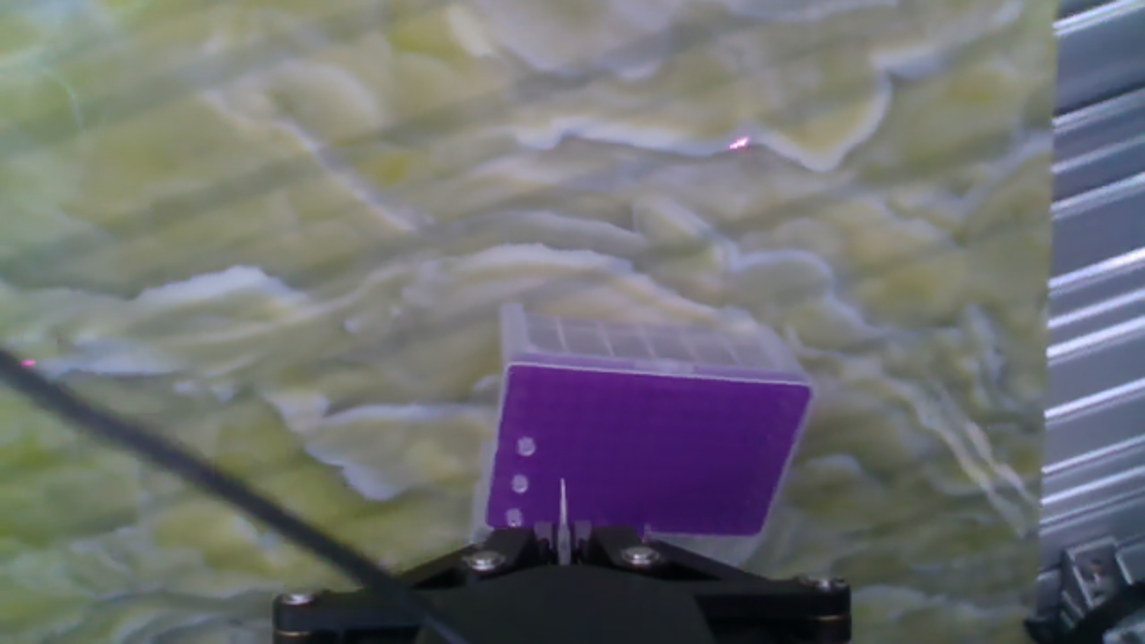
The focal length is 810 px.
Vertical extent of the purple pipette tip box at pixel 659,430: 46 mm
